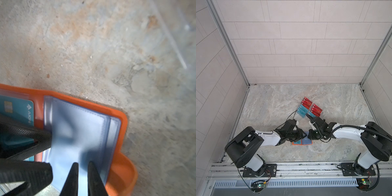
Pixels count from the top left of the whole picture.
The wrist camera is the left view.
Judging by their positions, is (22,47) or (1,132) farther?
(22,47)

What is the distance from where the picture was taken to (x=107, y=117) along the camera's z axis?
0.083 m

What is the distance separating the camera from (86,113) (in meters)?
0.088

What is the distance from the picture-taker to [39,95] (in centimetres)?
9.7

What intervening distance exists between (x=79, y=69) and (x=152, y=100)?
0.187ft

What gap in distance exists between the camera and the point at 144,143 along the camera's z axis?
0.081 metres

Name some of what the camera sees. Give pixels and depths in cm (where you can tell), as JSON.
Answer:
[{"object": "teal card", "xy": [8, 105], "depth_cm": 9.6}, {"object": "card holder", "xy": [123, 119], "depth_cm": 8.2}, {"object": "clear sleeve", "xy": [79, 128]}]

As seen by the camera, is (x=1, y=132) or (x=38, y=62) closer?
(x=1, y=132)

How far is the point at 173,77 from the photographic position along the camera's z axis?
0.231ft

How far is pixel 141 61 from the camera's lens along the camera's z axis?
7.5 centimetres

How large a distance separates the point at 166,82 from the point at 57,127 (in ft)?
0.298

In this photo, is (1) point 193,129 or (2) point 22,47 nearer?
(1) point 193,129

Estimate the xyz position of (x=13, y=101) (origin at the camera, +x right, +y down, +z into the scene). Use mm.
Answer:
(-82, 3, 95)

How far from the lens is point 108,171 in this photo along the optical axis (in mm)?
87

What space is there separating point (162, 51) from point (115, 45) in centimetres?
2.7

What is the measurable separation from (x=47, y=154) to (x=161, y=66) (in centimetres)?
12.4

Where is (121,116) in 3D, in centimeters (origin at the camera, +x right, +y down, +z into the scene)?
(1.6, 1.3, 8.2)

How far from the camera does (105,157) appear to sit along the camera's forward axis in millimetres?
87
